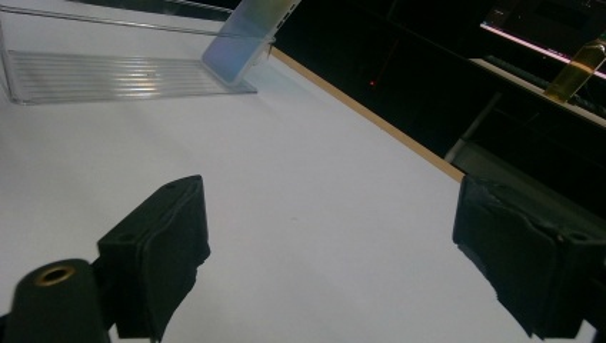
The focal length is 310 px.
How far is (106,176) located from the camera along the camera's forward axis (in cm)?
21.9

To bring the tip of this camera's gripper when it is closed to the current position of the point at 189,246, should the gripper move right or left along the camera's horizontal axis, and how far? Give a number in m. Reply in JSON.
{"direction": "left", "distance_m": 0.039}

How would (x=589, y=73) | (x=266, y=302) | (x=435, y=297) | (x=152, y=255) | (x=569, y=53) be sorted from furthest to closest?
(x=569, y=53)
(x=589, y=73)
(x=435, y=297)
(x=266, y=302)
(x=152, y=255)

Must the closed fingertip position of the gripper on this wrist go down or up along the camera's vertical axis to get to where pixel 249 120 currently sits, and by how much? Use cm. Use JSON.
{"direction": "up", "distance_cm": 6.4}

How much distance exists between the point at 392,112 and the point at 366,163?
1.686 metres

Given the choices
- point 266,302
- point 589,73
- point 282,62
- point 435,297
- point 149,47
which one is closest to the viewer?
point 266,302

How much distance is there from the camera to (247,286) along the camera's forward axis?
0.622 ft

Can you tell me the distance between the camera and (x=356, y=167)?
13.81 inches

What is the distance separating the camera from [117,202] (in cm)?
20.5

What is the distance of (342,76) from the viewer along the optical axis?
1857 millimetres

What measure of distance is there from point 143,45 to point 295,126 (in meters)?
0.236

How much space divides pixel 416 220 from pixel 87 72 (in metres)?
0.366

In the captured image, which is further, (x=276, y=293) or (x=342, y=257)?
(x=342, y=257)

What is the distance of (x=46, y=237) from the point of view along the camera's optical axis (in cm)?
17.0

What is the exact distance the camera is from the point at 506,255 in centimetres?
7.5

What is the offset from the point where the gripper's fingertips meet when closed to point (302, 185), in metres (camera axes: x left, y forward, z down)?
(0.009, 0.178, 0.006)

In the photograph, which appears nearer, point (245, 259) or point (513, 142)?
point (245, 259)

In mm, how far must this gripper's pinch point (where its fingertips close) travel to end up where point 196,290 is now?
113

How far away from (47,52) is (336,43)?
5.328 ft

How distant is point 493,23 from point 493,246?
5.484 feet

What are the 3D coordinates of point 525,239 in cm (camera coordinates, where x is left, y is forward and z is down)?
(-5.0, 6.9, 1.5)

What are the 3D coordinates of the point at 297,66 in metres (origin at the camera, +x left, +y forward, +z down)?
(0.009, 0.638, -0.215)

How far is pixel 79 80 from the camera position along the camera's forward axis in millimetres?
298

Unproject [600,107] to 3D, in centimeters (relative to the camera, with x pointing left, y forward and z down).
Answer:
(-113.1, 117.1, -24.0)

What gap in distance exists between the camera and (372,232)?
0.271 m

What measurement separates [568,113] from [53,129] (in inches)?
46.25

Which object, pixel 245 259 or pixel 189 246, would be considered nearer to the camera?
pixel 189 246
